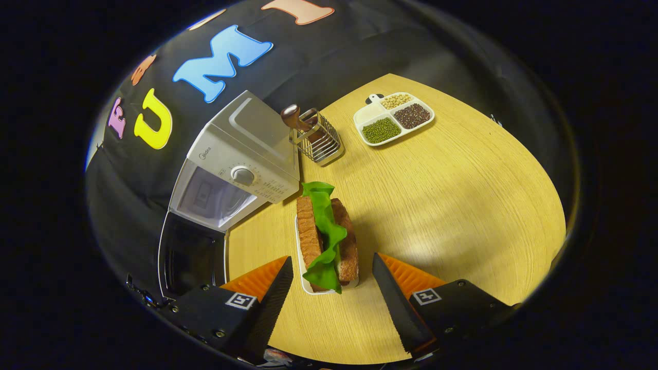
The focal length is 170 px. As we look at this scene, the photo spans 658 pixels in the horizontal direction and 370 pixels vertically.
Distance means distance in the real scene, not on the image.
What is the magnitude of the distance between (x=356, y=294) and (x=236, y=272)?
41.0 centimetres

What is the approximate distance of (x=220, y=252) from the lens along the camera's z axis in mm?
462

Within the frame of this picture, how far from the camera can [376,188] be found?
0.828 ft

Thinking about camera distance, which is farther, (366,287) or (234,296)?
(366,287)

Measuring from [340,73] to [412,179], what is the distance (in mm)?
462

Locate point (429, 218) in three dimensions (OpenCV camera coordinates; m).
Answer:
(0.127, 0.043, 0.178)

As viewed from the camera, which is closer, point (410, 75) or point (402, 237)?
point (402, 237)

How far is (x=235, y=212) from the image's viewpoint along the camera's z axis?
1.516 feet

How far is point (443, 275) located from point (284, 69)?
0.66 m

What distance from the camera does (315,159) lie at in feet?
1.12

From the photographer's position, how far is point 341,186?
0.30m

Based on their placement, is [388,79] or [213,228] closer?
[388,79]

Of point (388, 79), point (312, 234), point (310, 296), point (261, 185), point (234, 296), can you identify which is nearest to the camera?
point (234, 296)

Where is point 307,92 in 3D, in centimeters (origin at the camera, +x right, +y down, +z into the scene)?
(-7.4, -36.1, 46.0)

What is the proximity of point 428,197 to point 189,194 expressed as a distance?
67.4 cm

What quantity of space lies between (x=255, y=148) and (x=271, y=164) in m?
0.05

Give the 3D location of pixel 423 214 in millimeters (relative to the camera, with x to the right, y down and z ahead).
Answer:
(122, 39, 186)

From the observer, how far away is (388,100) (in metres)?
0.30

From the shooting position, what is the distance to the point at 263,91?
0.43 meters

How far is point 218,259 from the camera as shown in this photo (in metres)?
0.44

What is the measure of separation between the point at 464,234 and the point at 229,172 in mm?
382

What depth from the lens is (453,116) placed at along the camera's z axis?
0.20 m

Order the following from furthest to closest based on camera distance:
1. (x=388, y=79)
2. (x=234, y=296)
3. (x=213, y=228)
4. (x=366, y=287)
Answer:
(x=213, y=228) → (x=388, y=79) → (x=366, y=287) → (x=234, y=296)
